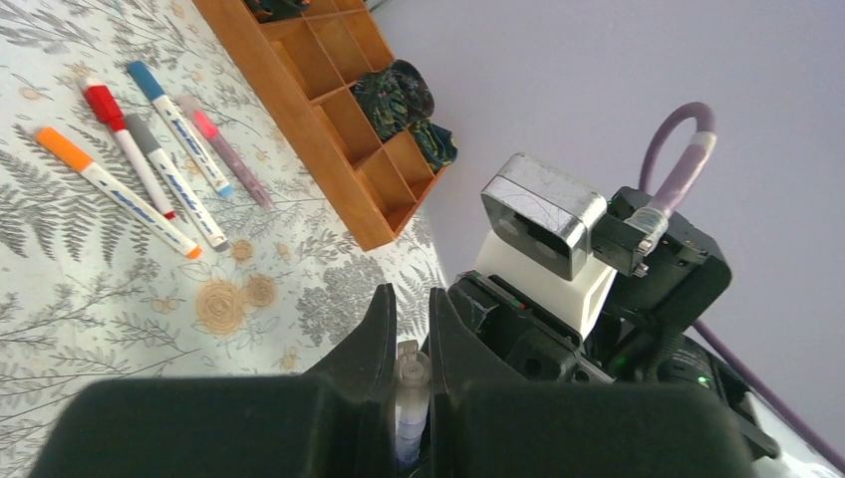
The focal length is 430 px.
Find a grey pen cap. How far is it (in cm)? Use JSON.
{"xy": [147, 143], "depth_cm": 32.4}
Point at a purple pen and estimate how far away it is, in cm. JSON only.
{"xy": [188, 105], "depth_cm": 37.1}
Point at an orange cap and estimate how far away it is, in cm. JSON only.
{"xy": [54, 141], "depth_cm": 27.4}
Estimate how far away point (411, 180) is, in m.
0.618
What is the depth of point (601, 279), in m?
0.176
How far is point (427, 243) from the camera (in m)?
0.655
